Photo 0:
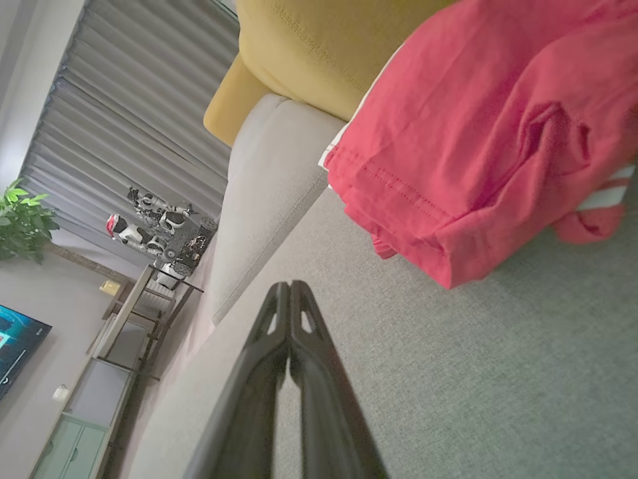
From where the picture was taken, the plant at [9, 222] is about 2.73 metres away.
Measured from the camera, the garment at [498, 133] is 0.15 metres away.
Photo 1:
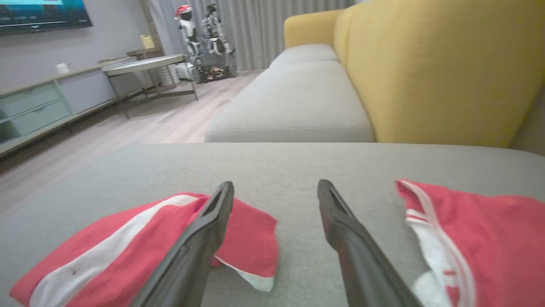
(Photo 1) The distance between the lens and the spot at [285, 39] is 2.66 metres.
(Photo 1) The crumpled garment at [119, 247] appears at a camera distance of 0.20 metres.
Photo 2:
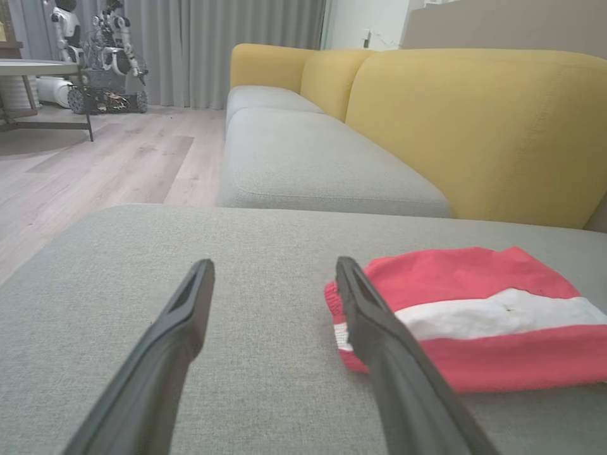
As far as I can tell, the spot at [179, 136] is 2.28 metres from the camera.
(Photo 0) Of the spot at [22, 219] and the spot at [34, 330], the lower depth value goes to the spot at [34, 330].
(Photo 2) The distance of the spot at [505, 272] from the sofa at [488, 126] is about 0.56 metres.
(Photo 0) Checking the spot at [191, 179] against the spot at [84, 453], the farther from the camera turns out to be the spot at [191, 179].
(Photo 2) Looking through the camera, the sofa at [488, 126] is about 0.75 metres away.
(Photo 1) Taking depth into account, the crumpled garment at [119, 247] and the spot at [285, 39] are 3.03 metres apart.
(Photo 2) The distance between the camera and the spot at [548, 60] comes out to 0.67 metres.
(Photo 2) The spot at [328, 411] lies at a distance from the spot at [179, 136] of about 2.41 metres.
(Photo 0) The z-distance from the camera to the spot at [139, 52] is 3.19 metres.
